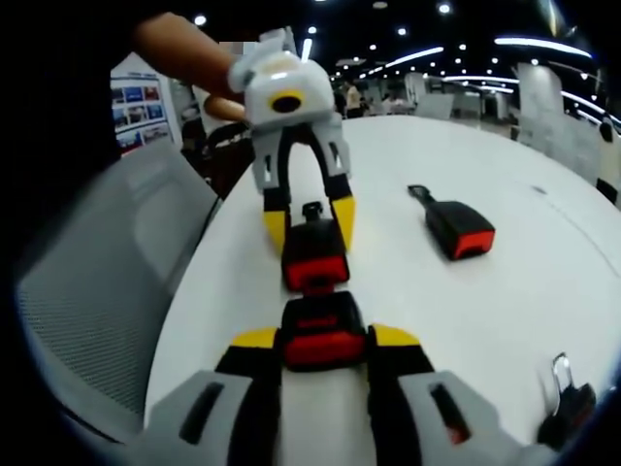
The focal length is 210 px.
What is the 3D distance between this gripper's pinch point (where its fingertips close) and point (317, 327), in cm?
2.5

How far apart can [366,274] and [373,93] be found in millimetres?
6525

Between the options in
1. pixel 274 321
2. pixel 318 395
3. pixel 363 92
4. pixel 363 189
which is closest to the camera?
pixel 318 395

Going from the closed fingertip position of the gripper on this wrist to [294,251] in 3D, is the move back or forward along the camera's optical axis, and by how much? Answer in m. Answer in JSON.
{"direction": "forward", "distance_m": 0.030}

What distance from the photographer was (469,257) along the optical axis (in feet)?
0.49

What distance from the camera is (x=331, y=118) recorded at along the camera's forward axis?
6.61 inches

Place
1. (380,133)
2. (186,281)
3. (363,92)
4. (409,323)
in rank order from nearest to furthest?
(409,323)
(186,281)
(380,133)
(363,92)

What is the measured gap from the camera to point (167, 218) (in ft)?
0.81

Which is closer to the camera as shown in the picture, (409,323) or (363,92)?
(409,323)

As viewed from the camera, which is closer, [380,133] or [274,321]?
[274,321]

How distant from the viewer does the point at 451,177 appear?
288 millimetres

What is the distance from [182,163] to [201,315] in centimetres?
31.4

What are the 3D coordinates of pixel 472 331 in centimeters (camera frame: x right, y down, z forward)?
(10.3, 6.3, 9.8)

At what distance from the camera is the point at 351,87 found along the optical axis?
12.624 feet

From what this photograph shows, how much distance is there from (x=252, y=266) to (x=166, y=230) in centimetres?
16.2

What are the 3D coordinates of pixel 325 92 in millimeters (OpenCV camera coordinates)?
(5, -96, 110)

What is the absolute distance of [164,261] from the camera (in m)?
0.21

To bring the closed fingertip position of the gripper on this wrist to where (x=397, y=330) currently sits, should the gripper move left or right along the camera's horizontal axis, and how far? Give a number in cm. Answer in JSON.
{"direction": "right", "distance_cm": 3.8}

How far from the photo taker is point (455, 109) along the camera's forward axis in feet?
12.75

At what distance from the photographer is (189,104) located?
1.82m

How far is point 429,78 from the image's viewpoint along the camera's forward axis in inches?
154.51

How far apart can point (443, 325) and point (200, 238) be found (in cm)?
33.9

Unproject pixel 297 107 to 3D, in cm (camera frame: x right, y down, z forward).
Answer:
(-1.4, -8.6, 11.4)

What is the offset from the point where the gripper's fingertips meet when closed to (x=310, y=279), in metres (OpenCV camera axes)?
(-0.010, -0.032, 0.022)

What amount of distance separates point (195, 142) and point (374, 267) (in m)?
2.04

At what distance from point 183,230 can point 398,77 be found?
679.2 centimetres

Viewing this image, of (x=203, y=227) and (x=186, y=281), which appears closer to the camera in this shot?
(x=186, y=281)
